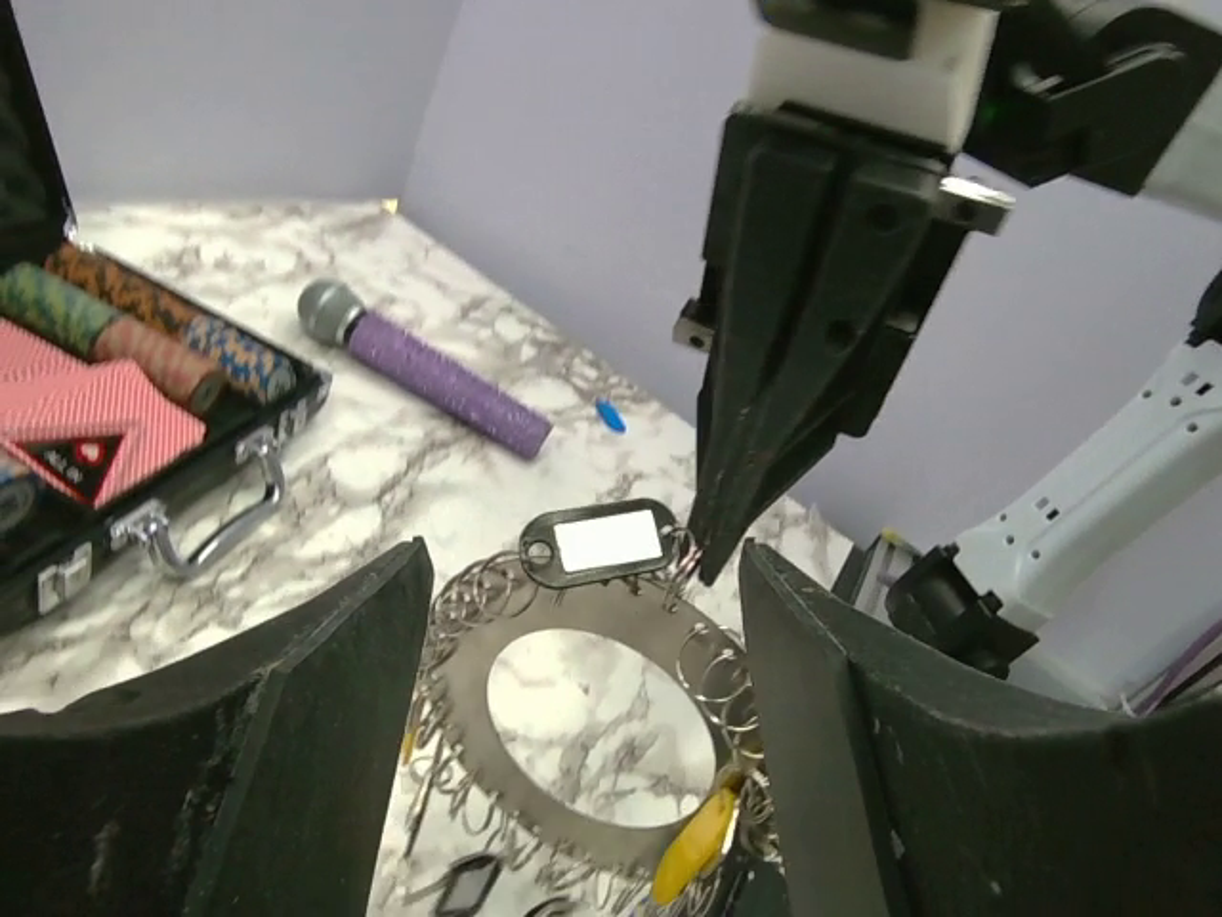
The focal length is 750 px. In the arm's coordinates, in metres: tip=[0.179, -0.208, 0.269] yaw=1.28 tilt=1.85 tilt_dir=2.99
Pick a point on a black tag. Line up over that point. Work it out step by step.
Black tag: at (79, 463)
Spot straight below the gripper: below the picture
Gap right in the picture ≈ -0.211 m
Gap up in the picture ≈ 0.226 m
Picture right, in the arm's axes = (cos(yaw), sin(yaw)) = (cos(1.28), sin(1.28)) = (0.287, 0.958)
Picture up, in the arm's axes = (-sin(yaw), cos(yaw)) = (-0.958, 0.287)
Move = gap right × picture right + gap up × picture up = -0.211 × (0.287, 0.958) + 0.226 × (-0.958, 0.287) = (-0.277, -0.137) m
Goal = tip + move = (0.179, -0.208) + (-0.277, -0.137) = (-0.098, -0.345) m
Distance to move = √((-0.277)² + (-0.137)²) = 0.309 m
Already lined up (within 0.02 m)? 0.309 ≥ 0.02, so no
